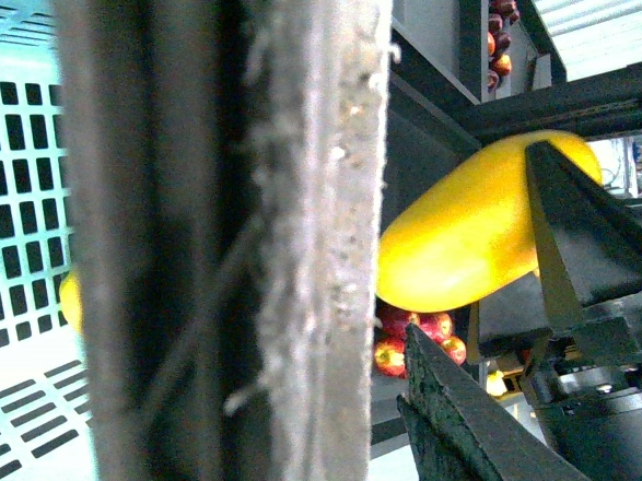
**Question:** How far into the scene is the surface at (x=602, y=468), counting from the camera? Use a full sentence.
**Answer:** From the lens, the surface at (x=602, y=468) is about 160 millimetres away.

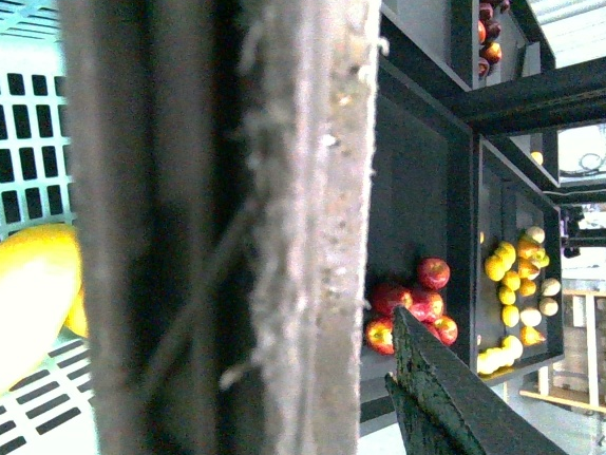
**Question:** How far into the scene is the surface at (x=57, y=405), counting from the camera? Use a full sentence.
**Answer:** From the lens, the surface at (x=57, y=405) is about 240 millimetres away.

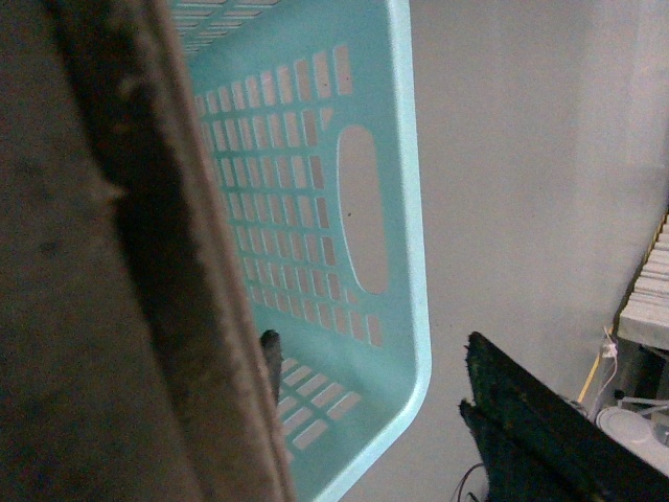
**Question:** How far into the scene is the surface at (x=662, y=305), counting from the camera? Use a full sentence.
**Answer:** From the lens, the surface at (x=662, y=305) is about 1993 millimetres away.

